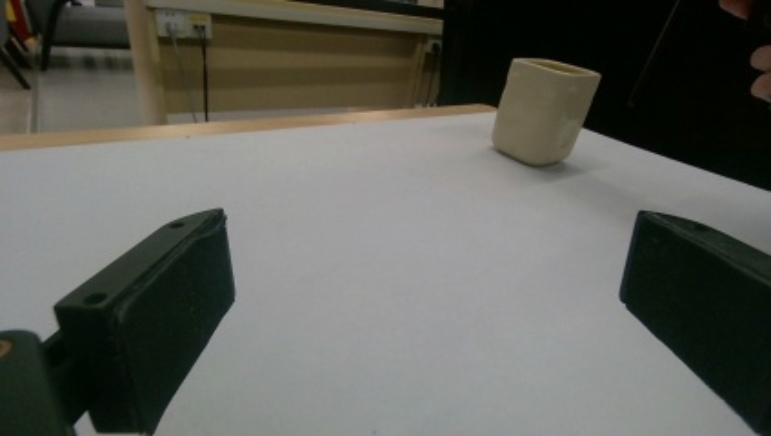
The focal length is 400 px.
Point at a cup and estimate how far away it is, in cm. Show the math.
Pixel: (550, 88)
Opposite edges: (500, 100), (582, 124)
Apparent size = sqrt((582 - 500)^2 + (124 - 100)^2) = 85 px
Actual size ≈ 9.8 cm
Depth = focal length * actual size / apparent size = 400 * 9.8 / 85 = 46.1 cm
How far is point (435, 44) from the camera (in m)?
1.85
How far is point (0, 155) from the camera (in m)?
0.31
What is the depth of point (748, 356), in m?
0.07
